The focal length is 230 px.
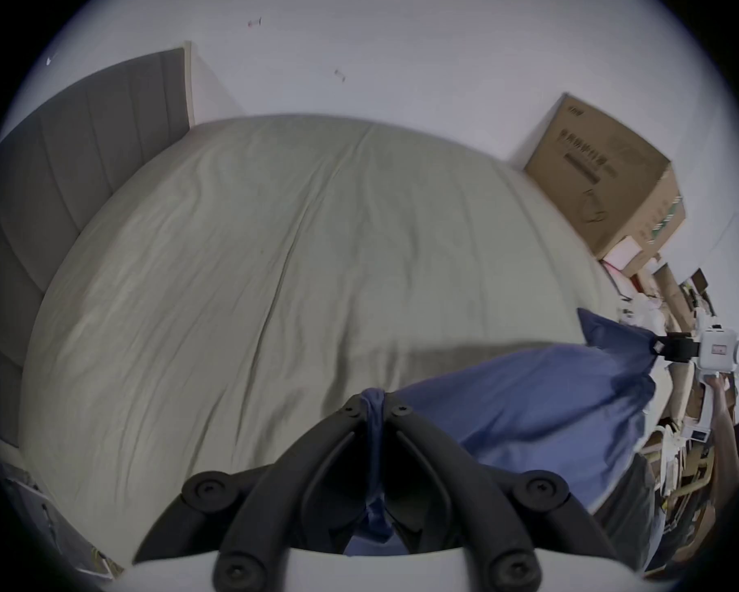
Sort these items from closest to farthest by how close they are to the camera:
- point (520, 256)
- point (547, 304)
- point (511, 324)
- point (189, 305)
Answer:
point (189, 305), point (511, 324), point (547, 304), point (520, 256)

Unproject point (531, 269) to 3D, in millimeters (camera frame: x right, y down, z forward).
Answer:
(303, -51, 364)

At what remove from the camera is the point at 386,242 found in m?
0.31

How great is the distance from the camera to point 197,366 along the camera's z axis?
0.17 m

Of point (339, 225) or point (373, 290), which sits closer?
point (373, 290)

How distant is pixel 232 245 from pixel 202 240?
52mm

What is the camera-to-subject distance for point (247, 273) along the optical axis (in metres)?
0.24

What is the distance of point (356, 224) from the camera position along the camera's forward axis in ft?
1.05

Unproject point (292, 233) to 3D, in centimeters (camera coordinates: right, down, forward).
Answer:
(-10.2, -8.3, 29.0)

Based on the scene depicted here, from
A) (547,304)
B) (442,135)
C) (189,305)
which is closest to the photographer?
(189,305)

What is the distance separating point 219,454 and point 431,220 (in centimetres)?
41.7

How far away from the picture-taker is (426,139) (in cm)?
68.5

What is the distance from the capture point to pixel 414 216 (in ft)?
1.19

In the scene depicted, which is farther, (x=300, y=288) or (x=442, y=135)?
(x=442, y=135)

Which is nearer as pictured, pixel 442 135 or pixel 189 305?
pixel 189 305

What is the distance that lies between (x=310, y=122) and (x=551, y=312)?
0.83 metres

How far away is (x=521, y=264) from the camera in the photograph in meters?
0.36

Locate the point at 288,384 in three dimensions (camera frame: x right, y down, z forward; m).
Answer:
(-0.072, 0.078, 0.188)

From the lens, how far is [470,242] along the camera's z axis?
35.7cm

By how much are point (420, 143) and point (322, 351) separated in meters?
0.72

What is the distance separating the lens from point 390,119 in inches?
28.52

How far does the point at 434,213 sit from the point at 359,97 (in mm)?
653

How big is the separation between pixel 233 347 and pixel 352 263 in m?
0.16
